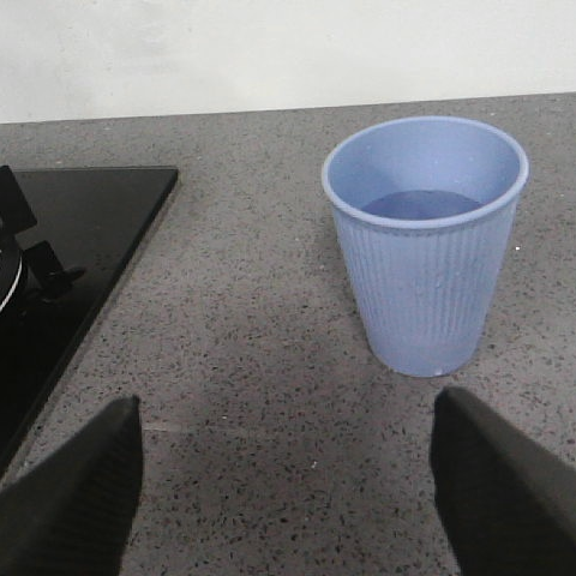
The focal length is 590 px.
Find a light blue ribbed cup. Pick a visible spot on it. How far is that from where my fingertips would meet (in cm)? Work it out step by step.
Where the fingertips would meet: at (293, 434), depth ≈ 11.7 cm
Light blue ribbed cup: at (423, 275), depth ≈ 23.3 cm
Forward = object depth - fingertip depth = 23.3 - 11.7 = 11.6 cm
Right of the fingertips ≈ 5.2 cm
Down from the fingertips ≈ -3.2 cm
Total distance = √(forward² + right² + down²) = √(11.6² + 5.2² + (-3.2)²) = 13.1 cm
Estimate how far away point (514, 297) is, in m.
0.324
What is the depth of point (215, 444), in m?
0.283
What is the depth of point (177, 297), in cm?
36.8
